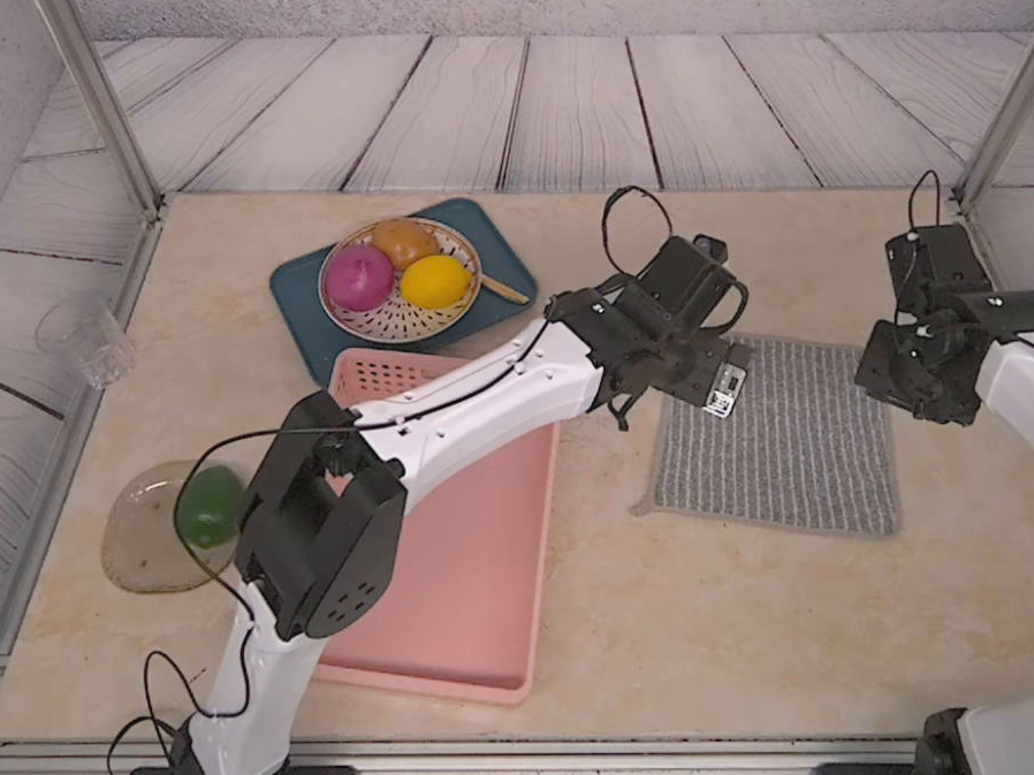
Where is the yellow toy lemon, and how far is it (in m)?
(439, 281), 1.080 m
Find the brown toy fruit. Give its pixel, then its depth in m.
(405, 242), 1.110 m
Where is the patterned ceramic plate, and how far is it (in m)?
(398, 321), 1.083 m
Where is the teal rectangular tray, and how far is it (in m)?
(495, 258), 1.154 m
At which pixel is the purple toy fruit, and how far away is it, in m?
(357, 276), 1.057 m
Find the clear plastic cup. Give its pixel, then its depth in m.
(85, 331), 1.048 m
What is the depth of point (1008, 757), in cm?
60.4
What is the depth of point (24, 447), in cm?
97.2
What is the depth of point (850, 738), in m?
0.810
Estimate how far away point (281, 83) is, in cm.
113.6
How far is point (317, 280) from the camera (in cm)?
108.9
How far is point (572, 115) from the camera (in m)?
1.167
